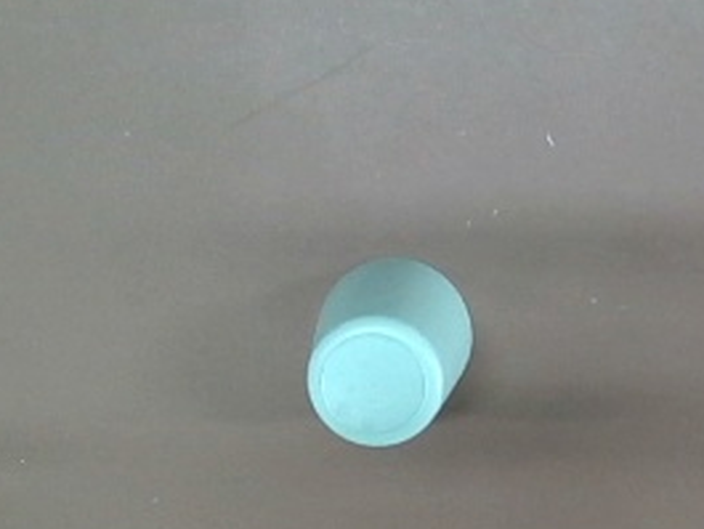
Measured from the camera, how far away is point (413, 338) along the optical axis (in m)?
0.420

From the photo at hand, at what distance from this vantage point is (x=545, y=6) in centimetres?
47.0

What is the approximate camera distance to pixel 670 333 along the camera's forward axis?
19.24 inches

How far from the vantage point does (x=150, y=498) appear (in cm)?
54.3

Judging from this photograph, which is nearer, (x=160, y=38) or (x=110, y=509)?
(x=160, y=38)

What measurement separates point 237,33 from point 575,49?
15.6 centimetres

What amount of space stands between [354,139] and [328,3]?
0.062 m

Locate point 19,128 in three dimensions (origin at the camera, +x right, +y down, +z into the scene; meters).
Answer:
(-0.153, -0.063, 0.516)

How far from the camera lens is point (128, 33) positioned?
0.500m

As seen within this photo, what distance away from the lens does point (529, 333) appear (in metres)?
0.499

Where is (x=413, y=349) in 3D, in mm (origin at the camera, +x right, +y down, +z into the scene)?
(25, 35, 419)

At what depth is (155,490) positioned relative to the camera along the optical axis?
21.32 inches

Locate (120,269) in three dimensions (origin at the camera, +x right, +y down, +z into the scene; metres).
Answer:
(-0.109, 0.003, 0.522)

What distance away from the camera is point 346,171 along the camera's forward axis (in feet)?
1.632

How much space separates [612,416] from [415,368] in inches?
5.32

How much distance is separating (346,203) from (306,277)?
0.136 feet

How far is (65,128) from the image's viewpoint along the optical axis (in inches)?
20.20

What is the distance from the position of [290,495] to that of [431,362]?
14.9cm

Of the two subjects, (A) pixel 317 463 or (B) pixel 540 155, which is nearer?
(B) pixel 540 155

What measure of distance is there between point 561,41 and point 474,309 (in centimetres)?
13.4
